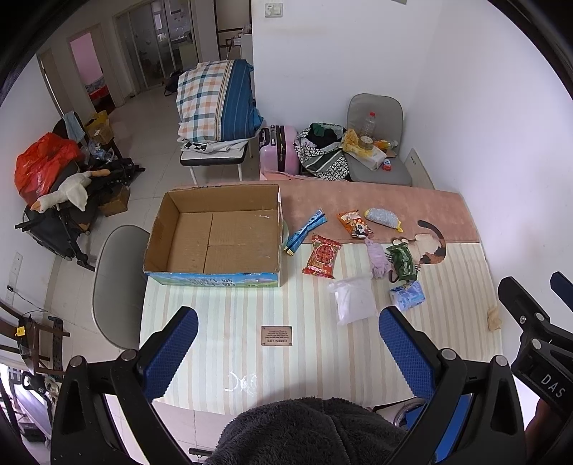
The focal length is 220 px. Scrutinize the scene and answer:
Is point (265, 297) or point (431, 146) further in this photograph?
point (431, 146)

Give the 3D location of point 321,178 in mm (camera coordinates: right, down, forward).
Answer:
(195, -372, 1216)

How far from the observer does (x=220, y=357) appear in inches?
18.02

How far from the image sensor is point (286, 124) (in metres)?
1.269

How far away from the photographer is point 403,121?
3.749 feet

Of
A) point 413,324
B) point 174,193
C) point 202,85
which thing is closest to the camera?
point 413,324

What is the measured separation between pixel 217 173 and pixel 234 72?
86.2 centimetres

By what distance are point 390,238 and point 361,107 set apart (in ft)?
3.007

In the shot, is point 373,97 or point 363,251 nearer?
point 363,251

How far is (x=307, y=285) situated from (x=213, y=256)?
26.0cm

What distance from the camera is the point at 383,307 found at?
526 millimetres

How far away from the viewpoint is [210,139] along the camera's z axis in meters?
1.141

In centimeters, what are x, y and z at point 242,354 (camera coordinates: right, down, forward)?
(-10.6, 26.3, 46.5)

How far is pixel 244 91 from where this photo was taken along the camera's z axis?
1.053m

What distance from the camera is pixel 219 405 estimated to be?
0.400 metres

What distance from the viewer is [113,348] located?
975 millimetres

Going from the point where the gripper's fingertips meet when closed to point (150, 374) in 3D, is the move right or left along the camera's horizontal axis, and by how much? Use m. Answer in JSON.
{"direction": "left", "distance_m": 0.053}

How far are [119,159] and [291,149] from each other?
1650mm

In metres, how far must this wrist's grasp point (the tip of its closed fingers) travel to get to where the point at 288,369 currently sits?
0.414

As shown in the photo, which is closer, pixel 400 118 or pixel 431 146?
pixel 431 146

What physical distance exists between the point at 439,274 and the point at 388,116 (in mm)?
1029

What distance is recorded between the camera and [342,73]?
93.3cm

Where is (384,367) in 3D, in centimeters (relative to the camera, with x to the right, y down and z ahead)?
(24.4, 31.2, 44.8)

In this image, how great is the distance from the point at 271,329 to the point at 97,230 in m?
1.907

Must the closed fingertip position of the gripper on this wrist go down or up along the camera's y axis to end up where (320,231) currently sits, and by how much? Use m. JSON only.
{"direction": "up", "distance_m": 0.067}

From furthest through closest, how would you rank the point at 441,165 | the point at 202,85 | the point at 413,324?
the point at 202,85 > the point at 441,165 > the point at 413,324

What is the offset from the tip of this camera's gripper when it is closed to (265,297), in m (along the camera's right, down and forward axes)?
(-0.054, 0.101, 0.402)
